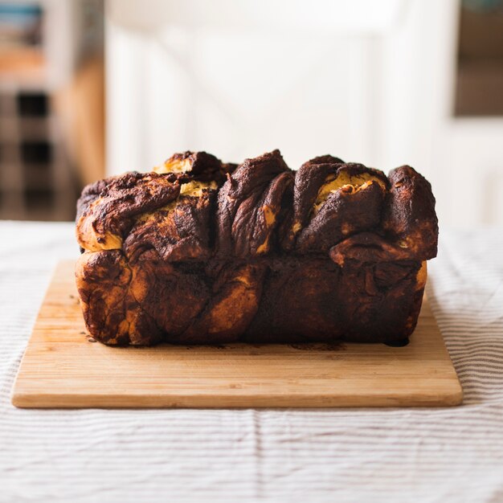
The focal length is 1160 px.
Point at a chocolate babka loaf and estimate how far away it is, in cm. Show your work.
Position in the image: (255, 253)
Endpoints: (79, 259), (435, 247)
Span in the image = √((435 − 79)² + (259 − 247)²) = 356 px
Real span ≈ 24.5 cm
Depth = focal length × real span ÷ span in the image = 1160 × 24.5 ÷ 356 = 79.8 cm
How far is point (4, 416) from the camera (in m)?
0.727
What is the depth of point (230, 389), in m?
0.744
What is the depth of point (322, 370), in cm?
77.3
